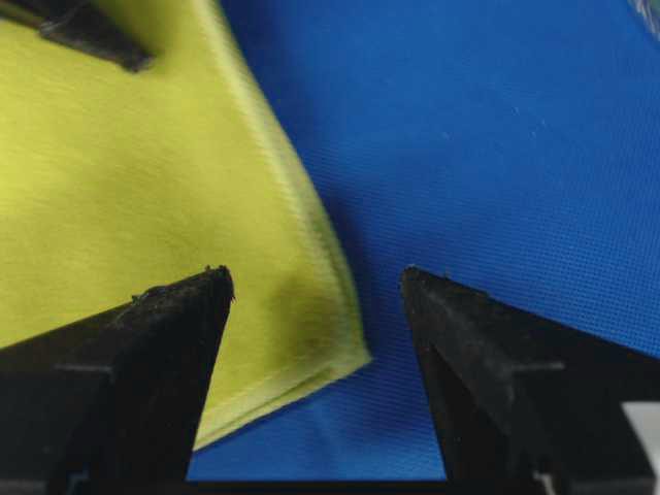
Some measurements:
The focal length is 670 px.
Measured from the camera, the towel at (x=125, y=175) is 20.8 cm away.
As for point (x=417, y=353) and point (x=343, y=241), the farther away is point (x=343, y=241).
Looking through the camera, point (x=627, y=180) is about 21.3 cm away.
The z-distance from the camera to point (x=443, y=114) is 22.0 cm.
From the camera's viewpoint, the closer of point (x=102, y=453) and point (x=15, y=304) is point (x=102, y=453).
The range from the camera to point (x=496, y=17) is 22.6 cm.
